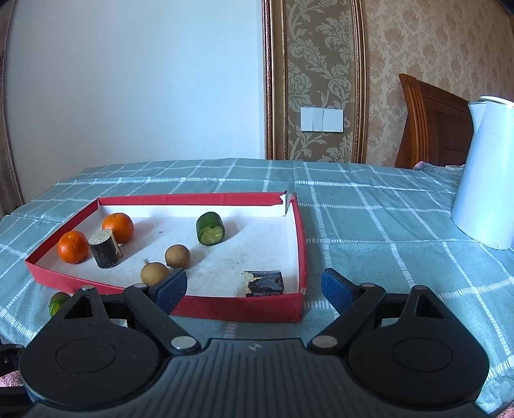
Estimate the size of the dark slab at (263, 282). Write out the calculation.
Actual size ≈ 2.9 cm
Endpoints: (245, 284), (283, 281)
Size in the image = √((283 − 245)² + (284 − 281)²) = 38 px
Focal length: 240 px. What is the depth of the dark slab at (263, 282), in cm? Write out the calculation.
Distance from the camera = focal length × actual size ÷ size in the image = 240 × 2.9 ÷ 38 = 18.3 cm
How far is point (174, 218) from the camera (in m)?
0.34
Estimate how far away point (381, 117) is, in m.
0.90
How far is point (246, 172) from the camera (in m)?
0.54
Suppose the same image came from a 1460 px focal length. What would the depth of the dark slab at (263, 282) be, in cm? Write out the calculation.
Distance from the camera = focal length × actual size ÷ size in the image = 1460 × 2.9 ÷ 38 = 111.4 cm
